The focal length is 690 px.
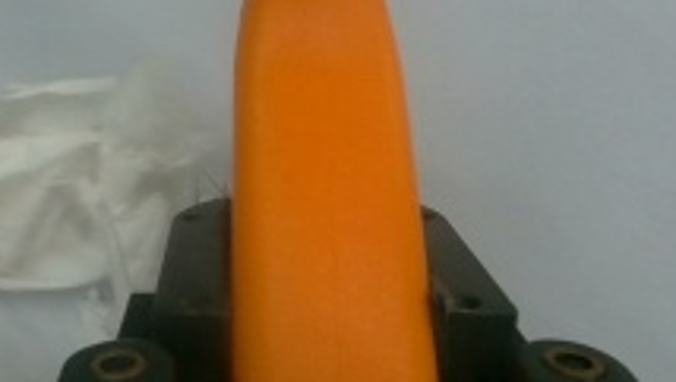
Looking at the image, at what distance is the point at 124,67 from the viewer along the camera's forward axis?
0.185 m

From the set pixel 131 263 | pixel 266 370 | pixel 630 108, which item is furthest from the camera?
pixel 630 108

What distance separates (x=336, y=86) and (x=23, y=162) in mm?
103

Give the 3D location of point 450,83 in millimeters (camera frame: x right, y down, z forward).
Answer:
(29, -29, 191)

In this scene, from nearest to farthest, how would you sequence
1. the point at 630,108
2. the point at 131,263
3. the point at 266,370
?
the point at 266,370 < the point at 131,263 < the point at 630,108

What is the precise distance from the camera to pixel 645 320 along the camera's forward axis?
0.536ft

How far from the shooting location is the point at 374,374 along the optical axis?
0.075m

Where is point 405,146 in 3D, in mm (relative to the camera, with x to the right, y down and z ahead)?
(8, -6, 90)

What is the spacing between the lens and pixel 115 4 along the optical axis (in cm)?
19.5

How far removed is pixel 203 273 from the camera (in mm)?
85

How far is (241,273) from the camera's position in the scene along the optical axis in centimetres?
8.1

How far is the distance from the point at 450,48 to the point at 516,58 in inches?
0.70

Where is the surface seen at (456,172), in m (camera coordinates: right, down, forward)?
(0.029, -0.005, 0.178)

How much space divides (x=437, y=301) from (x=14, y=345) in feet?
0.354

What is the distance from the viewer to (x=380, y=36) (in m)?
0.095

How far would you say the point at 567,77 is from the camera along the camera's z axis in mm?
195

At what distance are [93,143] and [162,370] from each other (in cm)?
11.1

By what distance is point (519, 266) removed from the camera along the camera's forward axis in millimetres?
167

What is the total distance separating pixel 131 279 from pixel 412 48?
100 mm

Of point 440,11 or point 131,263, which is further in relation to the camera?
point 440,11

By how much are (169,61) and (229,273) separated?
0.116m

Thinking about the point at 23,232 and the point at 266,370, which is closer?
the point at 266,370
